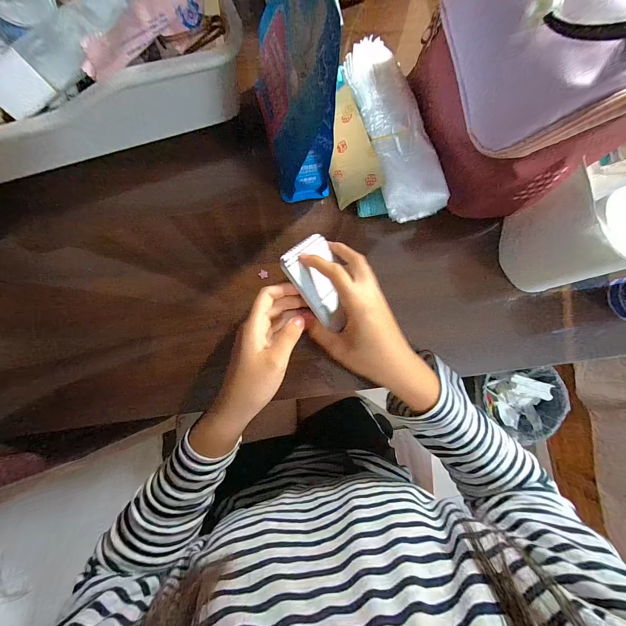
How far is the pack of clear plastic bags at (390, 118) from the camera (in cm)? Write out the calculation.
Edge pixels: (366, 37), (423, 218)
Physical span ≈ 22.8 cm
Span in the image = sqrt((423 - 366)^2 + (218 - 37)^2) = 190 px
Focal length ≈ 270 px
Distance = focal length * physical span / span in the image = 270 * 22.8 / 190 = 32.4 cm
